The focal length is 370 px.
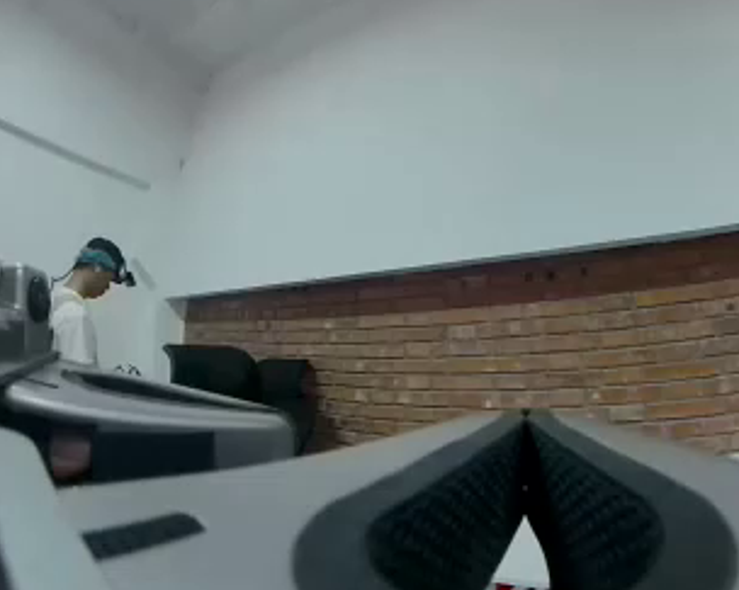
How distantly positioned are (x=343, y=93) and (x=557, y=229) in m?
1.307

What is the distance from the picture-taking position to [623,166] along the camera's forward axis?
0.855 metres

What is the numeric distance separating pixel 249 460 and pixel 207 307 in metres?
2.541

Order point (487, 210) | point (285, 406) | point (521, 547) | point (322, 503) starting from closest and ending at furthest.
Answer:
point (322, 503), point (521, 547), point (487, 210), point (285, 406)

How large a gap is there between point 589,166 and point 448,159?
523 millimetres

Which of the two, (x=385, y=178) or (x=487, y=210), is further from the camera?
(x=385, y=178)

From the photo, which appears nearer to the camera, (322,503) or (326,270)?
(322,503)

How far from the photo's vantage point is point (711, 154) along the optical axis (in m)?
0.679

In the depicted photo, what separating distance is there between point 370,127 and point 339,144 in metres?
0.186

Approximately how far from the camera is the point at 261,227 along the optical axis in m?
1.945

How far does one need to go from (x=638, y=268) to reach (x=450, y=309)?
2.221 ft

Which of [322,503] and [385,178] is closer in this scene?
[322,503]

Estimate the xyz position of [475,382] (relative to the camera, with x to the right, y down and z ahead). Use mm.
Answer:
(347, 311, 1248)

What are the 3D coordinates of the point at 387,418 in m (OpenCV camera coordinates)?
(0.054, 0.483, 1.478)

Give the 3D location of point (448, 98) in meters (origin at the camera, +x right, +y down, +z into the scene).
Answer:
(0.267, -0.773, 1.314)

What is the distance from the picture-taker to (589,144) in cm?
93.1

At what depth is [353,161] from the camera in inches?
62.42

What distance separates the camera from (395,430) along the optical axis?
4.758 ft

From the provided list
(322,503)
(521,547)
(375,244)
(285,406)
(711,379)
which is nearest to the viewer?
(322,503)

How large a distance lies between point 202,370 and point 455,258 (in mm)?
874

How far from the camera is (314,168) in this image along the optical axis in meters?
1.746

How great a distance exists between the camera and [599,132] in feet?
2.993

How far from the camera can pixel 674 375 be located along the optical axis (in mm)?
822
